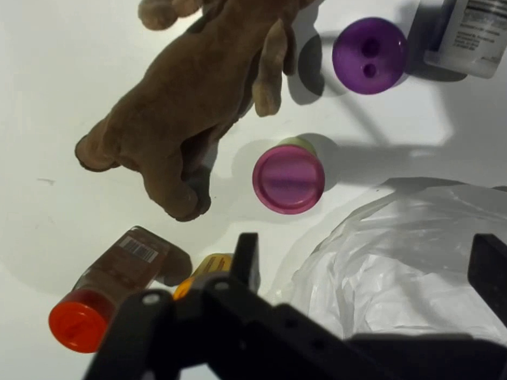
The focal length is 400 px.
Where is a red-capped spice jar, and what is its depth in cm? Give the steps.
Location: (123, 271)
Endpoints: (62, 344), (152, 233)
Span in the image = sqrt((152 - 62)^2 + (344 - 233)^2) = 143 px
Real span ≈ 11.1 cm
Distance = focal length * real span / span in the image = 400 * 11.1 / 143 = 31.0 cm
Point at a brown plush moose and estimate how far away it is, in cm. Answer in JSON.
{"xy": [221, 65], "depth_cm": 25.3}
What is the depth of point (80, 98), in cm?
32.4
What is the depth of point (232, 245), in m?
0.360
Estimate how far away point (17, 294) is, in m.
0.404
